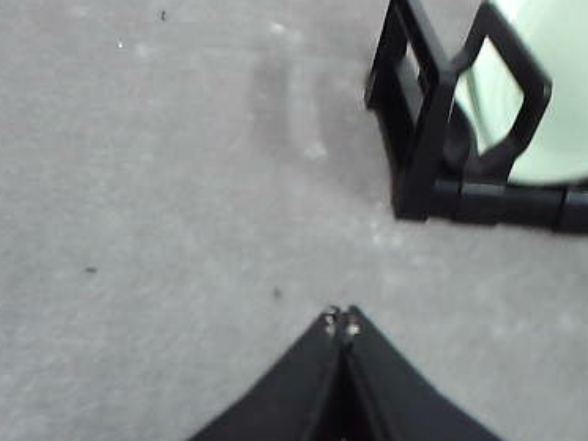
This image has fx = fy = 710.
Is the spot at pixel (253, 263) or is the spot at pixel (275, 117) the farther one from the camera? the spot at pixel (275, 117)
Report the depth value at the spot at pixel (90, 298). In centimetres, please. approximately 27.9 cm
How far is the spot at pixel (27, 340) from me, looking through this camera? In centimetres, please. approximately 26.0 cm
